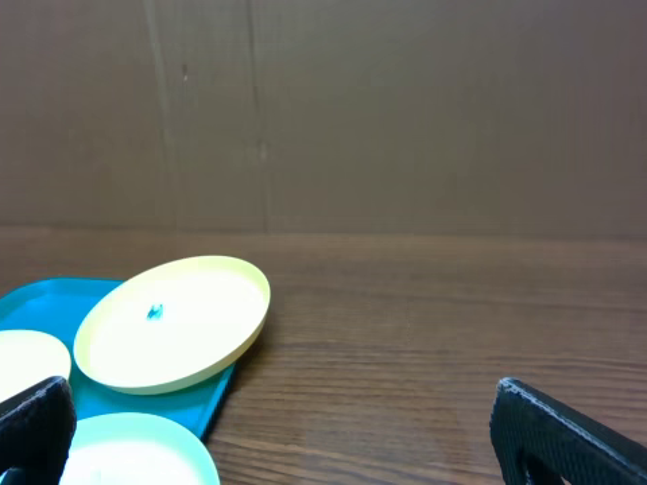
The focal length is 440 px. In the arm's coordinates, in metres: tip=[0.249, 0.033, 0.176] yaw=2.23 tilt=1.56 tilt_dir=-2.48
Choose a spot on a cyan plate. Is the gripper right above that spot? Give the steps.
Cyan plate: at (138, 456)
Where the gripper would land: below the image
Offset right in the image ≈ -0.107 m
Offset up in the image ≈ 0.128 m
Image right, in the arm's axes = (cos(yaw), sin(yaw)) = (cos(2.23), sin(2.23)) = (-0.612, 0.790)
Image up, in the arm's axes = (-sin(yaw), cos(yaw)) = (-0.790, -0.612)
Move = offset right × image right + offset up × image up = -0.107 × (-0.612, 0.790) + 0.128 × (-0.790, -0.612) = (-0.036, -0.163) m
Goal = tip + move = (0.249, 0.033) + (-0.036, -0.163) = (0.213, -0.130) m
Distance to move = √((-0.036)² + (-0.163)²) = 0.167 m
Lined up (within 0.02 m)? 0.167 ≥ 0.02, so no
